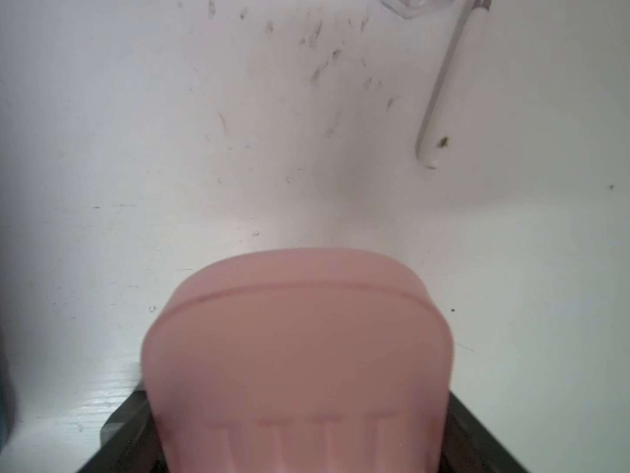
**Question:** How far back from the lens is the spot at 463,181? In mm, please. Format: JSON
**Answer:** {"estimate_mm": 180}

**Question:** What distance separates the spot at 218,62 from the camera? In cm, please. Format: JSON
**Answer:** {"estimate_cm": 16.0}

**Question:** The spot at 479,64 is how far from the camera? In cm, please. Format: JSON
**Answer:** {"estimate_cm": 17.1}

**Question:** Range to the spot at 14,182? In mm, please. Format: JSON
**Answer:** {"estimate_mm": 157}

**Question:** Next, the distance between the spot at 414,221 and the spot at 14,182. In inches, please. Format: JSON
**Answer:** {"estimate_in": 9.2}

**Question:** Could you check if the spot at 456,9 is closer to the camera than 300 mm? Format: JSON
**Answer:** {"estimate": true}

